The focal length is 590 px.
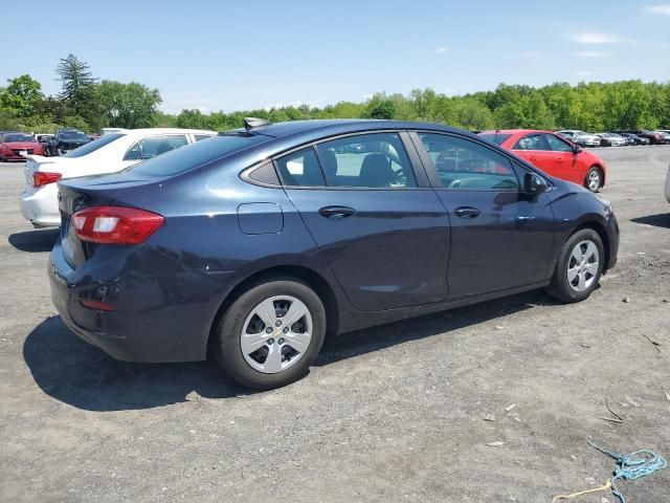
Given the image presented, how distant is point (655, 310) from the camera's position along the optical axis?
5.24 meters

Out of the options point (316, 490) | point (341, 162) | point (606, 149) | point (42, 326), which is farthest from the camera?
point (606, 149)

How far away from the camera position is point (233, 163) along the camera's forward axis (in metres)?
3.63

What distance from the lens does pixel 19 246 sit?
26.5ft

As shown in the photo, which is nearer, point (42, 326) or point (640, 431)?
point (640, 431)

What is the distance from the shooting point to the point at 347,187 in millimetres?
3959

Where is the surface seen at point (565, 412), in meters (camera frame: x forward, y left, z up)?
(3.44, -1.34, -0.93)

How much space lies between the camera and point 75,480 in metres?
2.80

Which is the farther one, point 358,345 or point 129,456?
point 358,345

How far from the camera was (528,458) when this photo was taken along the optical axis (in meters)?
2.97

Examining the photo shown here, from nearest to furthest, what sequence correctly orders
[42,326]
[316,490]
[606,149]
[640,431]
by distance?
1. [316,490]
2. [640,431]
3. [42,326]
4. [606,149]

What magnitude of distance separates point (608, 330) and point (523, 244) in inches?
37.6

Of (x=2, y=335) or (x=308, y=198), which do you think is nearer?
(x=308, y=198)

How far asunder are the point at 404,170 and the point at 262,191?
1146 millimetres

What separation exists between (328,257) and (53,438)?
1.85 metres

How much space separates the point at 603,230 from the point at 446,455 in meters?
3.35

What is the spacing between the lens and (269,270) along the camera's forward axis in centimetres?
363

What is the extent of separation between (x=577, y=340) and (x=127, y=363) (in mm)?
3339

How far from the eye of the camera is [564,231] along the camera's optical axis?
5105 millimetres

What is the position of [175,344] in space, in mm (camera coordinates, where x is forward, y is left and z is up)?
(3422, 921, -534)

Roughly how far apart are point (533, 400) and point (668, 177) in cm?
803

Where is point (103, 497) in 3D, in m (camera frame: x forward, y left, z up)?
(2.67, 1.04, -1.10)

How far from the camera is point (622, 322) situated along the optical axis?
4949mm
